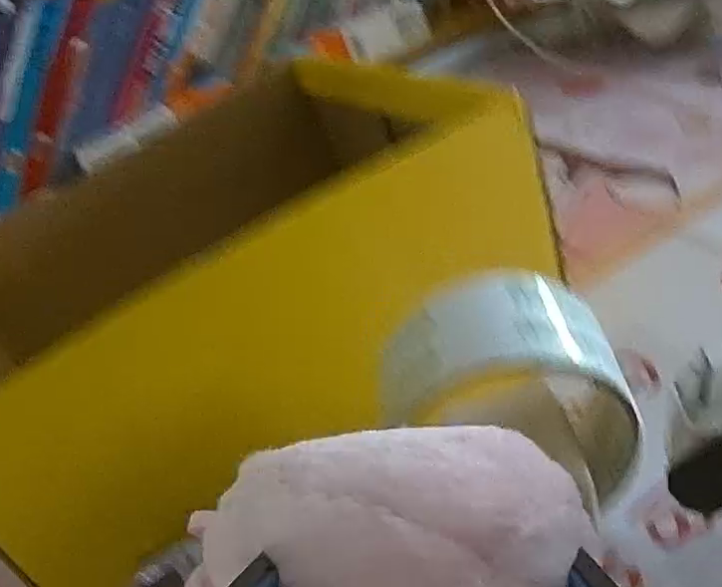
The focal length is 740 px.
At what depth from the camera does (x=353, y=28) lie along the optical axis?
65.3cm

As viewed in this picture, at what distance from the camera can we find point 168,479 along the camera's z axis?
0.246m

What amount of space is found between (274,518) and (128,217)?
1.045ft

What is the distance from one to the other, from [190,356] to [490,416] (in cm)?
10.0

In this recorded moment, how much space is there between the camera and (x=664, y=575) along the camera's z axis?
21.2cm

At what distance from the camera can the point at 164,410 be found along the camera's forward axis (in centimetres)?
23.6

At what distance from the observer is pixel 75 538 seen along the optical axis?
23.6 cm

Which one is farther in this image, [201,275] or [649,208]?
[649,208]

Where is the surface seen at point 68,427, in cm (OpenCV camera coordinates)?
(-9.4, 4.0, 22.2)

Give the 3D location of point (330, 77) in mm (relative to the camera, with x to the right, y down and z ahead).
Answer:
(-18, -119, 396)

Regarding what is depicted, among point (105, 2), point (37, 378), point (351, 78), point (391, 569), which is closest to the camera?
point (391, 569)

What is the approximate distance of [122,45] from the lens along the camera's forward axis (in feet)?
2.049

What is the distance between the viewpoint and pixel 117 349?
0.222m

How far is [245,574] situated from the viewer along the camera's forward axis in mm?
120

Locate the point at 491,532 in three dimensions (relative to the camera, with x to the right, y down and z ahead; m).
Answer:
(0.023, 0.042, 0.124)

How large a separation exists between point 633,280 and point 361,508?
10.12 inches

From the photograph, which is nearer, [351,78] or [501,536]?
[501,536]

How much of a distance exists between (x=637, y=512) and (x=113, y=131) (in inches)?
22.23

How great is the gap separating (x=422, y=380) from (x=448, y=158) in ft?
0.271

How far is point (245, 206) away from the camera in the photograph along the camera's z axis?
443 millimetres

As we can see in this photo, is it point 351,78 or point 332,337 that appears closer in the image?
point 332,337

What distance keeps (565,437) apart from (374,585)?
0.399ft

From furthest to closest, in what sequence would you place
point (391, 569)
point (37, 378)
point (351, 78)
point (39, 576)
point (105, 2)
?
point (105, 2) → point (351, 78) → point (39, 576) → point (37, 378) → point (391, 569)
